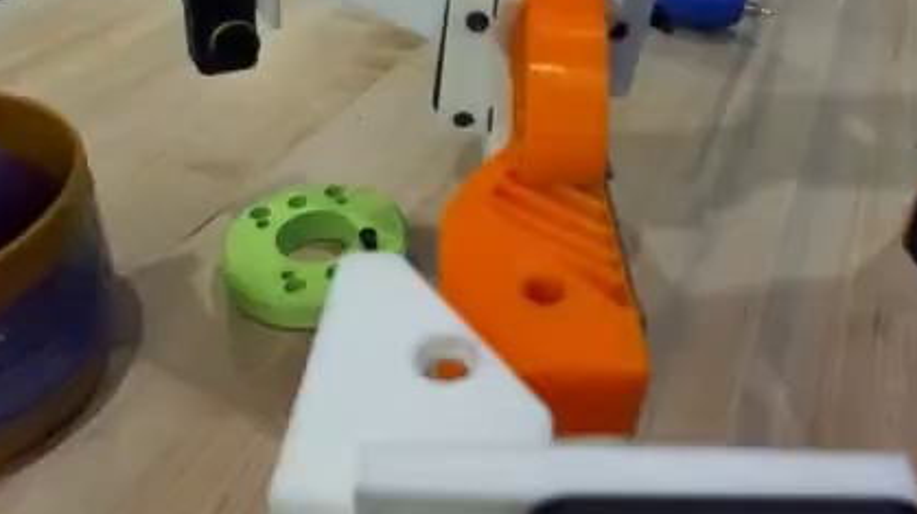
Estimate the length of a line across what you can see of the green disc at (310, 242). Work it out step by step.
True span ~ 8.6 cm
Endpoints: (237, 303), (372, 191)
Span in pixels = sqrt((372 - 237)**2 + (303 - 191)**2) = 175 px
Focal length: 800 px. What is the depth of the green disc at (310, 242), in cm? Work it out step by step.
Depth = focal length * true span / span in pixels = 800 * 8.6 / 175 = 39.3 cm
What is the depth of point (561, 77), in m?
0.177
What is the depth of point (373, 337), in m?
0.135
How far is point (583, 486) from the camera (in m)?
0.115
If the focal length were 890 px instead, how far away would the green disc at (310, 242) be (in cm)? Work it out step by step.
Depth = focal length * true span / span in pixels = 890 * 8.6 / 175 = 43.7 cm
